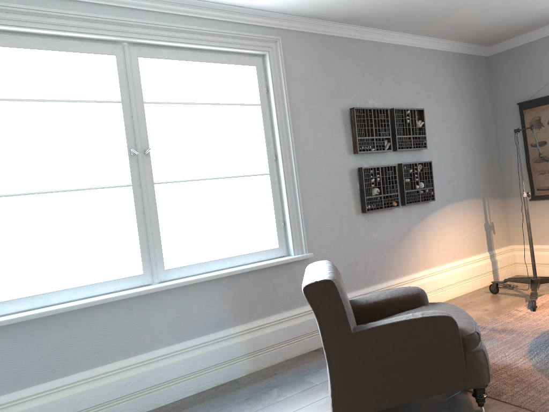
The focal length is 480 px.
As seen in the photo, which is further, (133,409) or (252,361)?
(252,361)

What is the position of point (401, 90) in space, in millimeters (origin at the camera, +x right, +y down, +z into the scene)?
(1281, -1126, 4783)

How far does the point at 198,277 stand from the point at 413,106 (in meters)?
2.93

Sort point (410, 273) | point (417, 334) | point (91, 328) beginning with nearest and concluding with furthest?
point (417, 334) → point (91, 328) → point (410, 273)

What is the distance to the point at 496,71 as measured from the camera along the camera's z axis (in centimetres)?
568

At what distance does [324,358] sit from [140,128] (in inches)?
85.0

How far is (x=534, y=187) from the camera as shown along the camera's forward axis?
5.44 metres

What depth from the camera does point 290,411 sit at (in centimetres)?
277

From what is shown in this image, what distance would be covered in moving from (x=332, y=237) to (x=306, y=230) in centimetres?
30

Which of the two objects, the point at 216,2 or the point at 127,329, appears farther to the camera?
the point at 216,2

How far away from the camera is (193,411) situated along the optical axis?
9.67 feet

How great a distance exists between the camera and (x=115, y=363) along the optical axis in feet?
9.76

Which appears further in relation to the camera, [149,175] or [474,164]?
[474,164]

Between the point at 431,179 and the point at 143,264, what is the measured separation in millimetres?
3055

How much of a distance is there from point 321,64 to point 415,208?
1726 millimetres

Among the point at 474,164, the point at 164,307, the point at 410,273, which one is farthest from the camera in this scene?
the point at 474,164

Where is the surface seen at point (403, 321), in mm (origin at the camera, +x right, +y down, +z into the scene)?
(661, 606, 2438)

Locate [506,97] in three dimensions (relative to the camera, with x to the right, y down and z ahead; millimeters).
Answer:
(2739, -1240, 5617)

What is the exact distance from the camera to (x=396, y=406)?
267 centimetres

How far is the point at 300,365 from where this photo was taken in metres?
3.54

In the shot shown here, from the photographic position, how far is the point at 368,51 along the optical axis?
455 cm

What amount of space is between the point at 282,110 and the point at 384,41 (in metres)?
1.54

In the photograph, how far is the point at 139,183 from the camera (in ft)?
10.5
